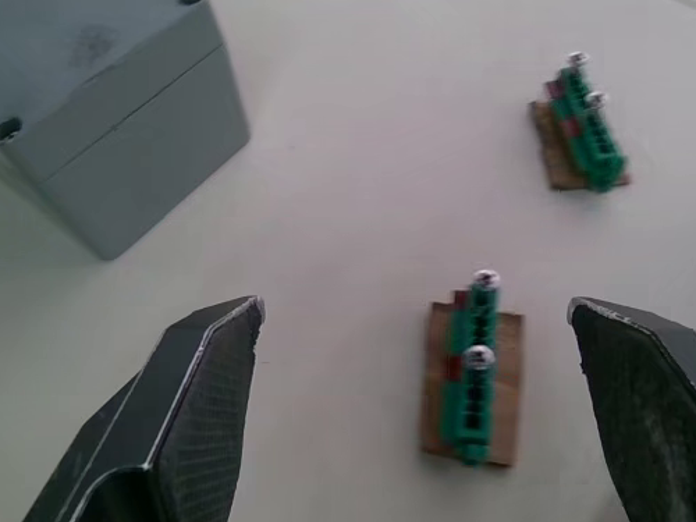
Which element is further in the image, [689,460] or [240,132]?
[240,132]

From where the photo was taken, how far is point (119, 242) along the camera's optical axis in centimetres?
18.2

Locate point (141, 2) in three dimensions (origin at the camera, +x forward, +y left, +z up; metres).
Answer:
(0.154, 0.055, 0.069)

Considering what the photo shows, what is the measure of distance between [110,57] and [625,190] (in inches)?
6.23

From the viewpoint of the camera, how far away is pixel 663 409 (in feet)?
0.22

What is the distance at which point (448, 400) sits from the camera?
135mm

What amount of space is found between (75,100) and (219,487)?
108mm

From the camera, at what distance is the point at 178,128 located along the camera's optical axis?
174 mm

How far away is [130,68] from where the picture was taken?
148 mm

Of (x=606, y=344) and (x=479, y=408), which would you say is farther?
(x=479, y=408)

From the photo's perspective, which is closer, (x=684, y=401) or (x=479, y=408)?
(x=684, y=401)

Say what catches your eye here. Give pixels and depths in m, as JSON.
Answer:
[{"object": "small green terminal block", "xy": [472, 383], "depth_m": 0.130}]

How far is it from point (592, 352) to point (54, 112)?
0.13 meters

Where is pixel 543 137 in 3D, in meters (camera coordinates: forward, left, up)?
(0.190, -0.068, 0.043)

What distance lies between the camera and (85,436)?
0.205ft

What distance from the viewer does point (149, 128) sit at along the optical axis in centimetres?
16.5

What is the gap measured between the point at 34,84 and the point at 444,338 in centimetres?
12.2

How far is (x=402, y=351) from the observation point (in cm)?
15.8
